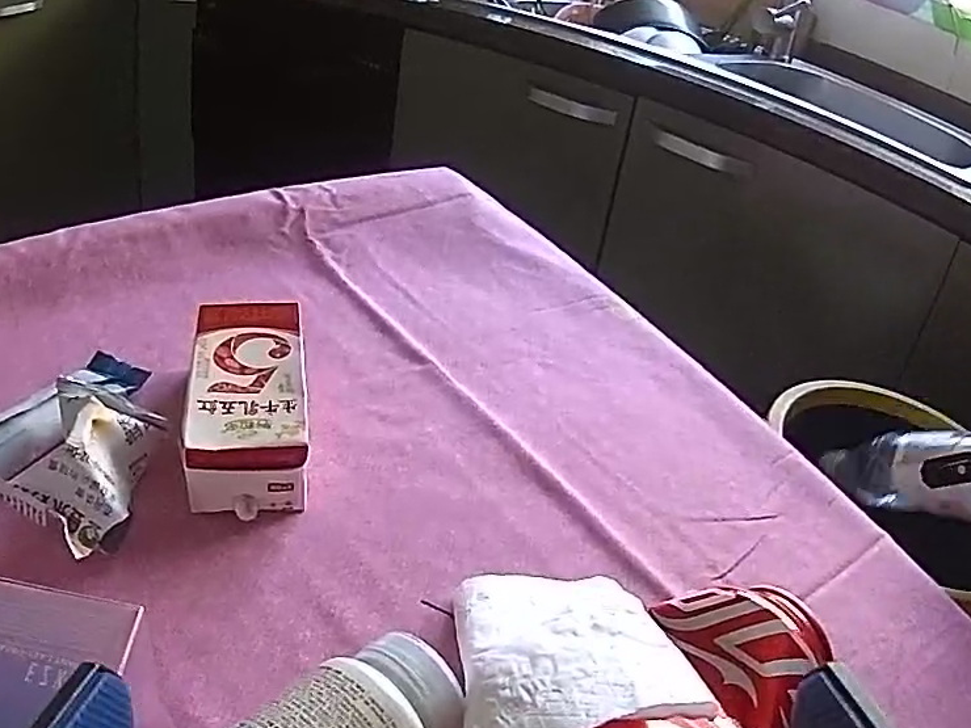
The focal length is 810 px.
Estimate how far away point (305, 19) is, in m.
1.18
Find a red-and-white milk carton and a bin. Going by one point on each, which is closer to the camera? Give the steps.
Red-and-white milk carton: at (244, 404), depth ≈ 33.1 cm
Bin: at (810, 399), depth ≈ 55.6 cm
Comparison: 33.1 < 55.6
Answer: red-and-white milk carton
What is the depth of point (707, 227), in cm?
87.2
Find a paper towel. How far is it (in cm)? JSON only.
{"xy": [562, 664], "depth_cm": 21.7}
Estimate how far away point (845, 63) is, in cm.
111.2
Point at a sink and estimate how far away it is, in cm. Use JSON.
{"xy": [862, 105], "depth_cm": 101.5}
